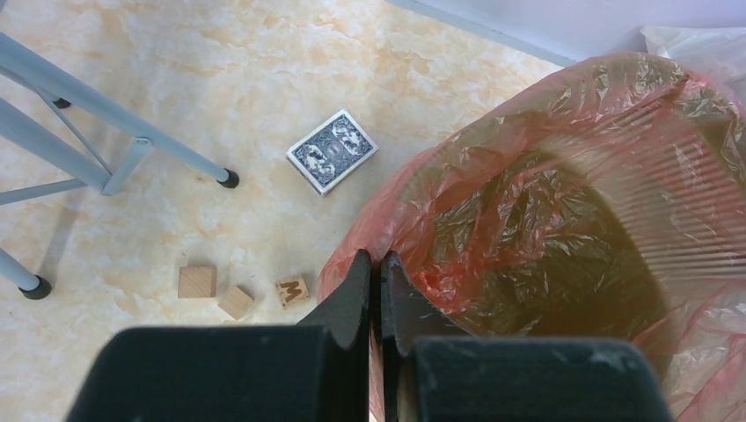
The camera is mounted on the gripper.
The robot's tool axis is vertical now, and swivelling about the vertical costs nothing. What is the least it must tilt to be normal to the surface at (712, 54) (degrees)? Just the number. 50
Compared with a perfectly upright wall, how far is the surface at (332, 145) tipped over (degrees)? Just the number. 89
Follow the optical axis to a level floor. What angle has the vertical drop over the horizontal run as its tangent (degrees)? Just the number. 72
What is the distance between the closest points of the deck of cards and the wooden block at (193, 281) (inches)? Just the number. 5.3
